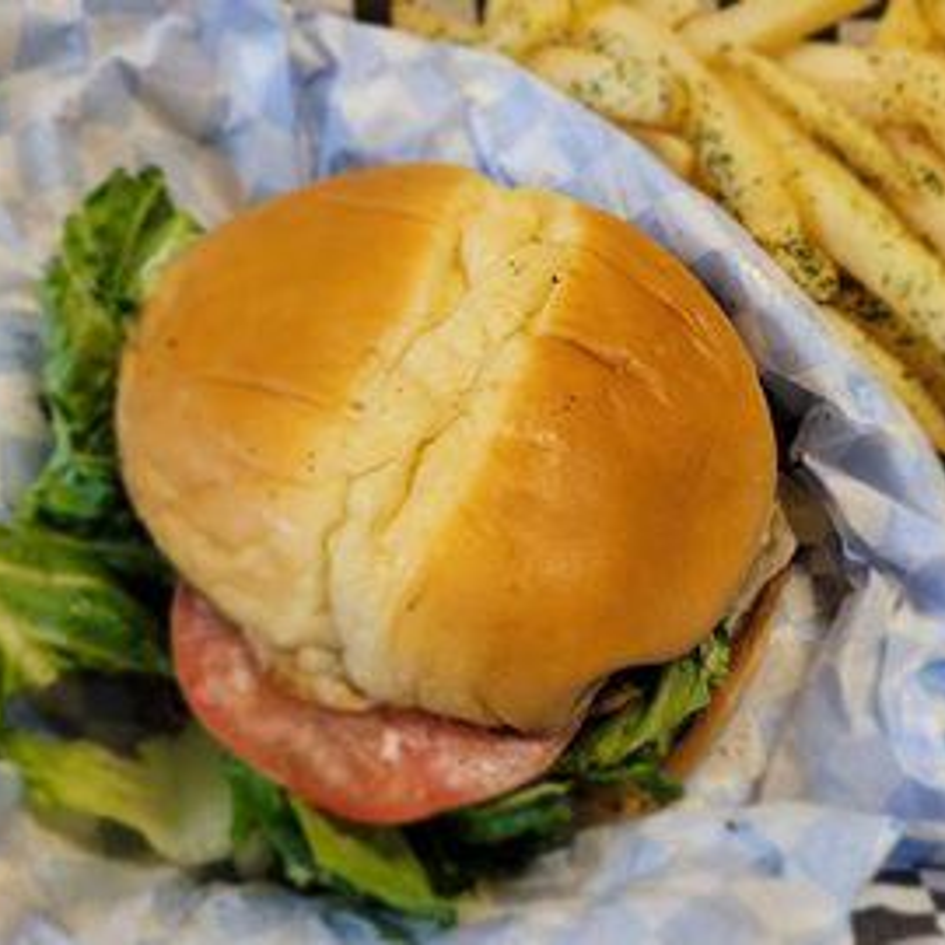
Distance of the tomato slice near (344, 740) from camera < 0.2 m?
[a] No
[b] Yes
[a] No
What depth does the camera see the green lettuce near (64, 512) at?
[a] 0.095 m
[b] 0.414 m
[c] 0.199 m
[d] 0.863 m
[b] 0.414 m
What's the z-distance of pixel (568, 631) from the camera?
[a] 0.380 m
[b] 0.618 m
[a] 0.380 m
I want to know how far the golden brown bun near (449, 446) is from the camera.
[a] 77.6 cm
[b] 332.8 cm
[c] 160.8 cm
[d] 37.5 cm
[d] 37.5 cm
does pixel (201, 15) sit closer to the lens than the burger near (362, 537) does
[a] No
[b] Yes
[a] No
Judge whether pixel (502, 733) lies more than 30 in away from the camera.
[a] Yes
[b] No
[b] No
